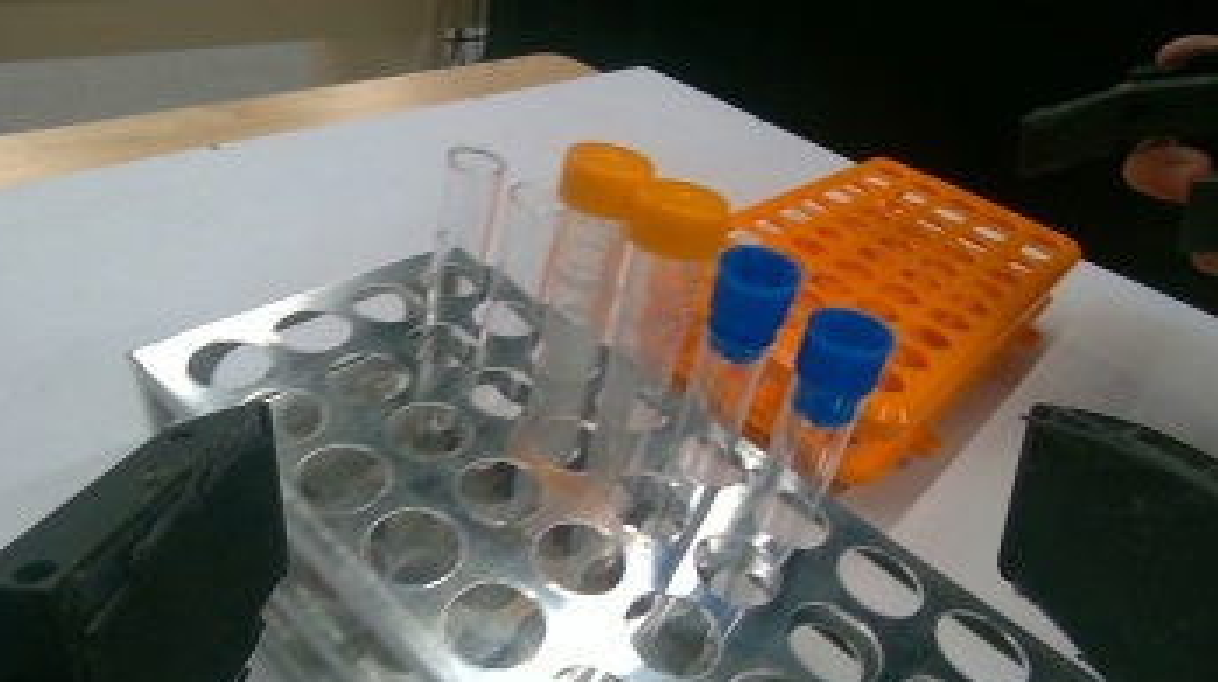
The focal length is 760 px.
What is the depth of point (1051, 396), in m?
0.365
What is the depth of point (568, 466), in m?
0.171
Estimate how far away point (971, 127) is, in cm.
102.0
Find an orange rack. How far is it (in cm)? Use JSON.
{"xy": [915, 253], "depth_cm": 35.1}
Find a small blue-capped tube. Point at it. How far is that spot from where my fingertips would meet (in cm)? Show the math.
Where the fingertips would meet: pixel (632, 463), depth ≈ 11.2 cm
Small blue-capped tube: pixel (757, 285), depth ≈ 14.3 cm
Forward = object depth − fingertip depth = 14.3 − 11.2 = 3.1 cm
Right of the fingertips ≈ 2.7 cm
Down from the fingertips ≈ -3.2 cm
Distance = √(forward² + right² + down²) = √(3.1² + 2.7² + (-3.2)²) = 5.2 cm
